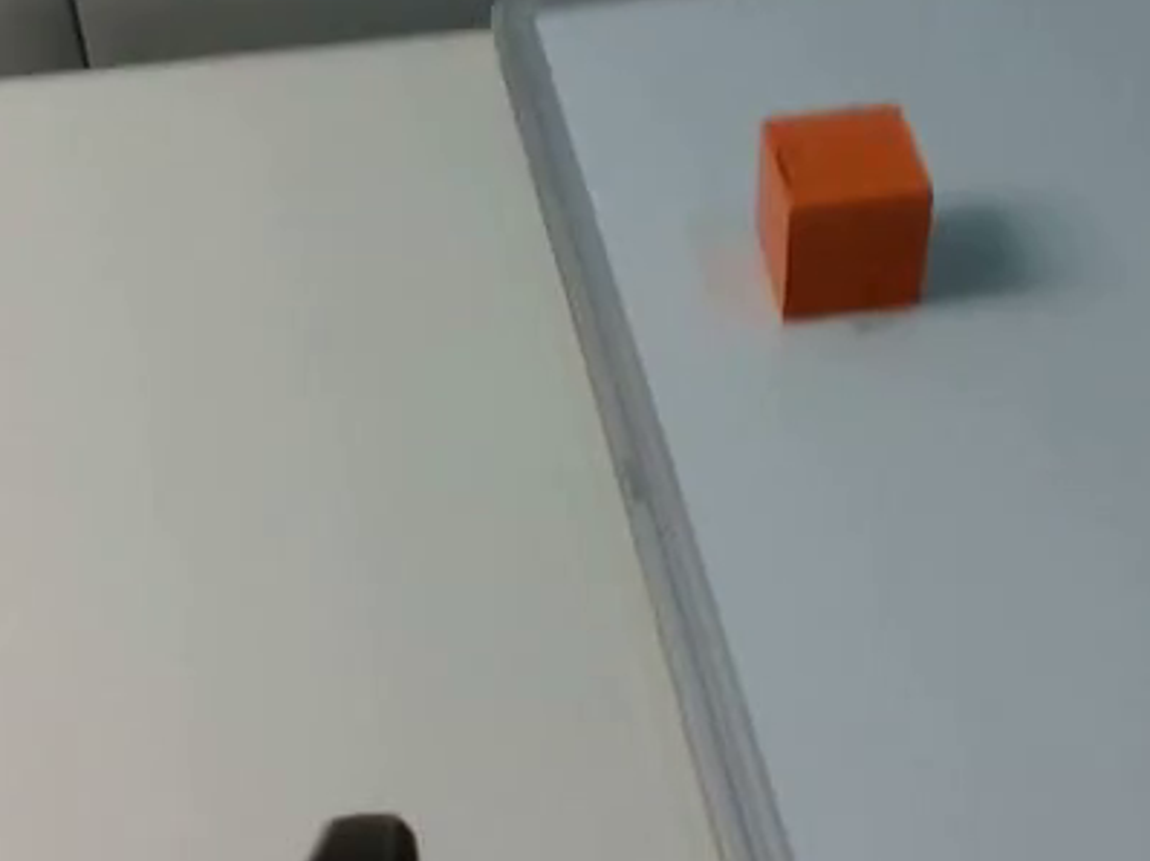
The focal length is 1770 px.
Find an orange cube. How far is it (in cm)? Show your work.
Position in the image: (845, 183)
Edge pixels: (833, 110), (856, 311)
Apparent size = √((856 - 833)² + (311 - 110)²) = 202 px
Real size ≈ 7.1 cm
Depth = focal length × real size / apparent size = 1770 × 7.1 / 202 = 62.2 cm
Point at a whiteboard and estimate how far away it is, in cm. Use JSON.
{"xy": [1035, 559], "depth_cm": 54.8}
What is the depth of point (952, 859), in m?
0.48
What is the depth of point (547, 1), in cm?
78.9
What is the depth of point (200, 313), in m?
0.66
